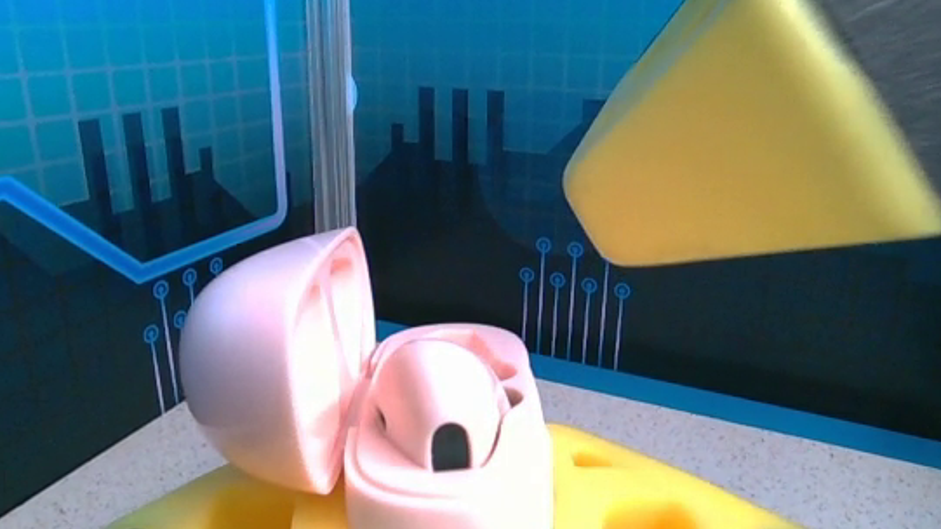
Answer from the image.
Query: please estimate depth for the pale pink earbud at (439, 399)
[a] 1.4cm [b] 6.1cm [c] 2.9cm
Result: b
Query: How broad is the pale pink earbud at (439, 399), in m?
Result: 0.013m.
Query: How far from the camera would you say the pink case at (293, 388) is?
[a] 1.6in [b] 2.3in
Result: b
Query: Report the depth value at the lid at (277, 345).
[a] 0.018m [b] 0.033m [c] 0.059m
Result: c
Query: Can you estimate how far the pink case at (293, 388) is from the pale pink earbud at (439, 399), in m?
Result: 0.013m.
